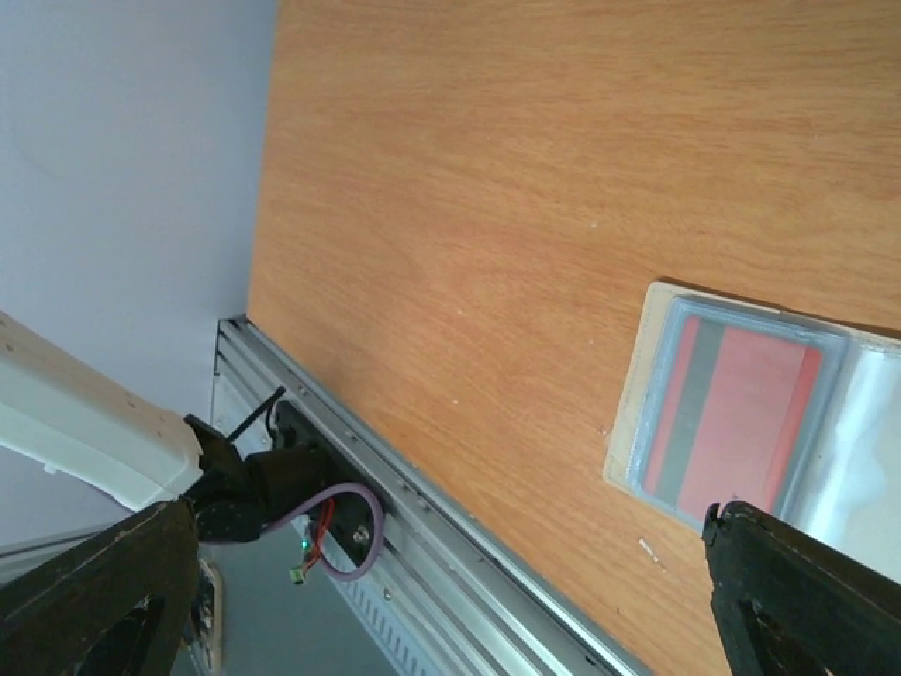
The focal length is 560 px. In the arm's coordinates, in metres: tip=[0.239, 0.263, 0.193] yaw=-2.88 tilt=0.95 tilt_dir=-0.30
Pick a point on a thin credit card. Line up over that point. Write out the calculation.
Thin credit card: pixel (739, 387)
Spot straight below the gripper: (805, 422)
Error right in the image ≈ -0.024 m
Error up in the image ≈ 0.012 m
Image right, in the arm's axes = (cos(yaw), sin(yaw)) = (cos(-2.88), sin(-2.88)) = (-0.966, -0.259)
Image up, in the arm's axes = (-sin(yaw), cos(yaw)) = (0.259, -0.966)
Move = error right × image right + error up × image up = -0.024 × (-0.966, -0.259) + 0.012 × (0.259, -0.966) = (0.026, -0.005) m
Target = tip + move = (0.239, 0.263) + (0.026, -0.005) = (0.265, 0.258) m
Distance to move = √(0.026² + (-0.005)²) = 0.026 m
Already lined up (within 0.02 m)? 0.026 ≥ 0.02, so no
